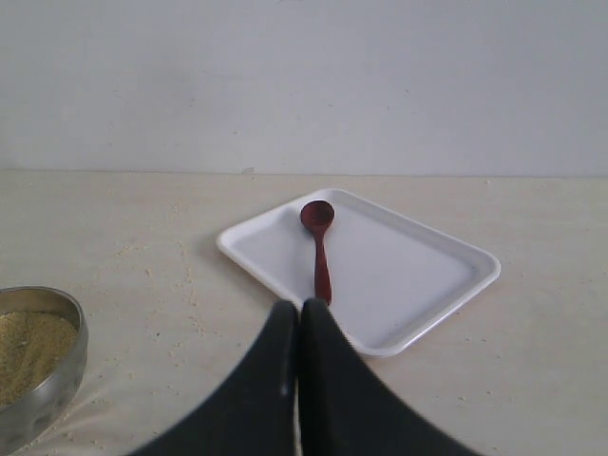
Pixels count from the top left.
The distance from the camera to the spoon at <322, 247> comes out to 508 mm.
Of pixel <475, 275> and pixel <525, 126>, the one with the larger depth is pixel <525, 126>.
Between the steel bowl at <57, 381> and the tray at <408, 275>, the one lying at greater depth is the tray.
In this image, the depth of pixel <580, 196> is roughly 593 mm.
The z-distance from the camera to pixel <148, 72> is 669 mm.
